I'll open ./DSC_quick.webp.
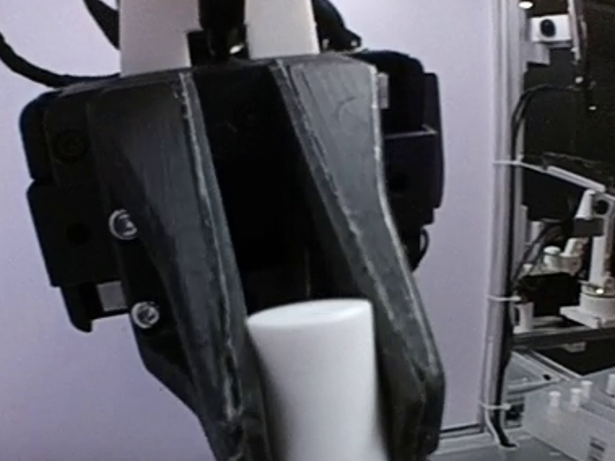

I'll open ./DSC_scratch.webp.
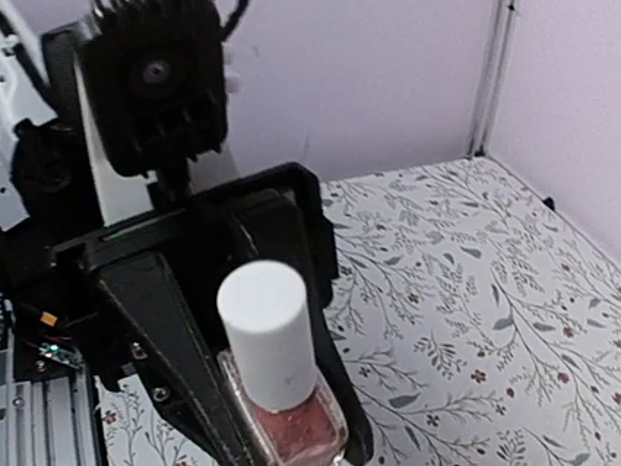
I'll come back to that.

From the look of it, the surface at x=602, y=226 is 0.692 m from the camera.
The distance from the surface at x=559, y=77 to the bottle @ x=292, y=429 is 0.786 m.
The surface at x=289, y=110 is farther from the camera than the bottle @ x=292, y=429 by 0.645 m.
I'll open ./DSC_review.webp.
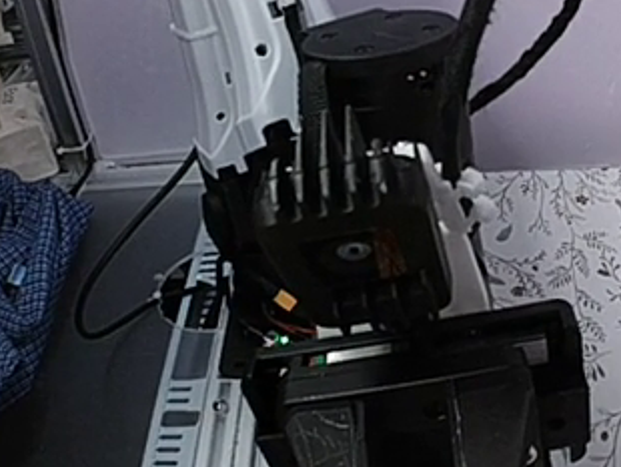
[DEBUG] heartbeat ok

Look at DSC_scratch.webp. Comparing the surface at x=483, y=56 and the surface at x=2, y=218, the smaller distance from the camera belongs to the surface at x=2, y=218.
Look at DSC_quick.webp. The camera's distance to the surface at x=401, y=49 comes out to 0.670 m.
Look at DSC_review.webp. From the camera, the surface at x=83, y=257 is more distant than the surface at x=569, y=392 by 0.465 m.
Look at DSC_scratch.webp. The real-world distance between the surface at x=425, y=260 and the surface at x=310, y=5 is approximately 0.388 m.
